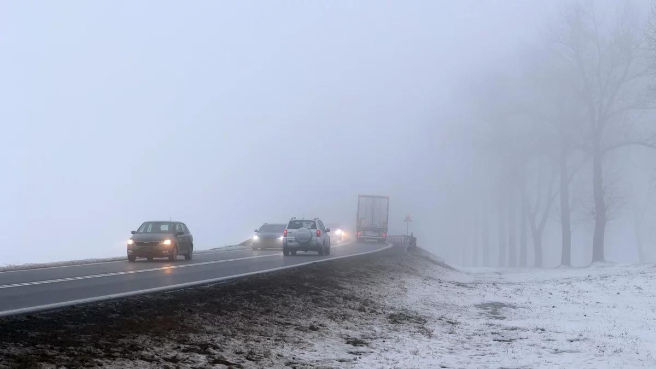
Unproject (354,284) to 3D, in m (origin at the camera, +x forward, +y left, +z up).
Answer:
(21.22, -0.87, -3.29)

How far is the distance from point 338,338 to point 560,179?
46.9m

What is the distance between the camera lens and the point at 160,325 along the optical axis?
35.5 ft

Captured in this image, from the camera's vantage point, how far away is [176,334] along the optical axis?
34.4ft

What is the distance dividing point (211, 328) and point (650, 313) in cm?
1270

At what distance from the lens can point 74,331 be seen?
9.61m

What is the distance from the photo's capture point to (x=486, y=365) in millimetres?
11016

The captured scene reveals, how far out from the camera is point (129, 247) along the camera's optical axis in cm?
2702

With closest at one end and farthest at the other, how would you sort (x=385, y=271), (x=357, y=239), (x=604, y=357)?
(x=604, y=357) < (x=385, y=271) < (x=357, y=239)

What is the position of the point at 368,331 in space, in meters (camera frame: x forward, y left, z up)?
(13.74, -0.86, -3.14)

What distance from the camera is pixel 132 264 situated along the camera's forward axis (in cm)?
2562

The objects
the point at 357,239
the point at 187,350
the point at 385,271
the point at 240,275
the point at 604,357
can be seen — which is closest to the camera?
the point at 187,350

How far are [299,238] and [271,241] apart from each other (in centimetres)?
809

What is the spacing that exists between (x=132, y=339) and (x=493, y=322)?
382 inches

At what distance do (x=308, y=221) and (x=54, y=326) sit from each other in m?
25.0

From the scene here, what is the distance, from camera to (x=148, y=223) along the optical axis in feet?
92.7

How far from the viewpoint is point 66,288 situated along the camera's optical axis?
15.9m

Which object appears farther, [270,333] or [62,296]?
[62,296]

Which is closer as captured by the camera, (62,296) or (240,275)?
(62,296)

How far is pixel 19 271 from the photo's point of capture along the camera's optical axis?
73.2ft

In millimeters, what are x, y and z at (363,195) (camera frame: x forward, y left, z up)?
(62750, -3433, -1118)

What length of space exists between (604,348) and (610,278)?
1593 centimetres

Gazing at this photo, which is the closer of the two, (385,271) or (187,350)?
(187,350)
